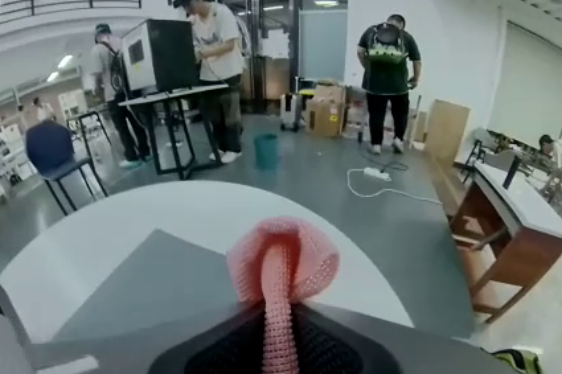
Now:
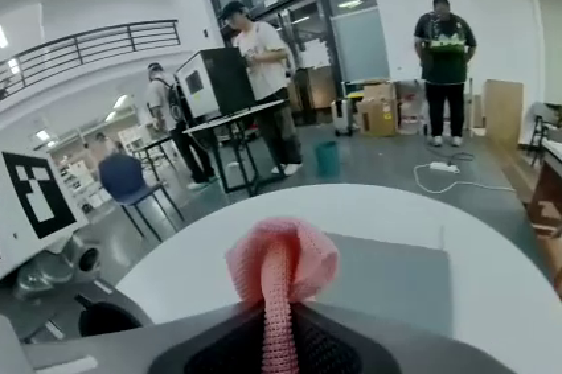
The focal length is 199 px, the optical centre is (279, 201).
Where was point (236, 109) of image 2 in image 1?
[175, 86]
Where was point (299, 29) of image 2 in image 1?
[266, 16]
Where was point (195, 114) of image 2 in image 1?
[132, 86]
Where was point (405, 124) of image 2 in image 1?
[349, 128]
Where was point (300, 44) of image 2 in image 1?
[263, 31]
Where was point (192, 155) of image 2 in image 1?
[128, 130]
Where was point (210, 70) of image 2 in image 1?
[154, 42]
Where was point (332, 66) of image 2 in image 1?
[290, 60]
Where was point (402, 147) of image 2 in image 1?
[341, 149]
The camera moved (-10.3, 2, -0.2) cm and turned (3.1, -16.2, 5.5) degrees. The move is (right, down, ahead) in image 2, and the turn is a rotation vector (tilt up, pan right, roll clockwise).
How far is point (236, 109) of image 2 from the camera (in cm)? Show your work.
Match in image 1: (175, 86)
Lens distortion: too large to triangulate
Depth by eye ~ 137.9 cm
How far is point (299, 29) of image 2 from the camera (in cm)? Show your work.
Match in image 1: (266, 16)
Lens distortion: too large to triangulate
Depth by eye ~ 318.4 cm
